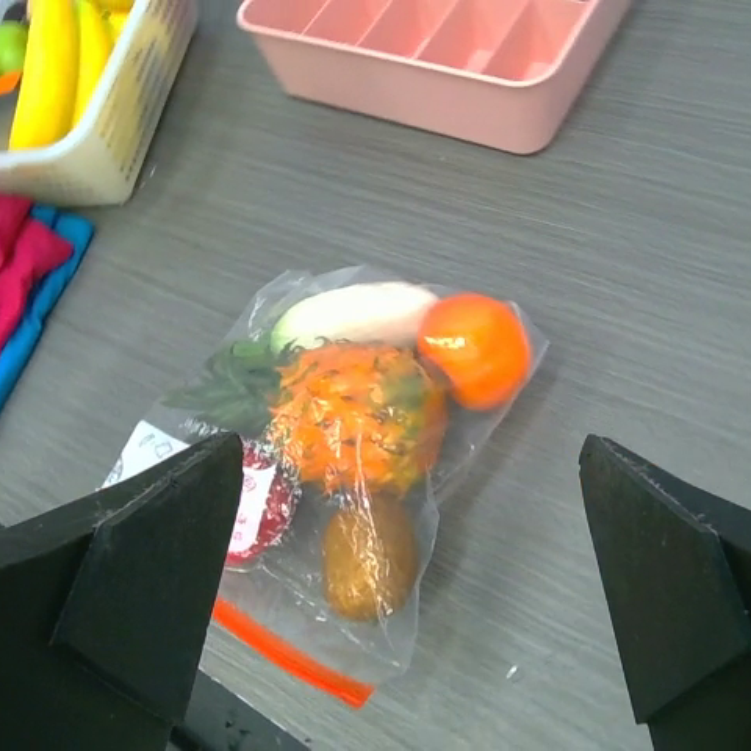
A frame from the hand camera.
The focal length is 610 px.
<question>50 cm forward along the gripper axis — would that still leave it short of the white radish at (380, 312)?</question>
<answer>no</answer>
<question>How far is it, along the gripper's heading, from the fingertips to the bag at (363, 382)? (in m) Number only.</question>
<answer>0.140</answer>
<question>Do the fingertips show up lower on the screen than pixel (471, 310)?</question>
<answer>yes</answer>
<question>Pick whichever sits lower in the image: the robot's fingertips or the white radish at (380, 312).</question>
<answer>the robot's fingertips</answer>
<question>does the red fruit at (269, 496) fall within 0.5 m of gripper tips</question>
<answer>yes</answer>
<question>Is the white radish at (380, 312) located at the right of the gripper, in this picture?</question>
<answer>no</answer>
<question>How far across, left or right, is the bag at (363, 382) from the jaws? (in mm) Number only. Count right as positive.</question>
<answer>-30</answer>
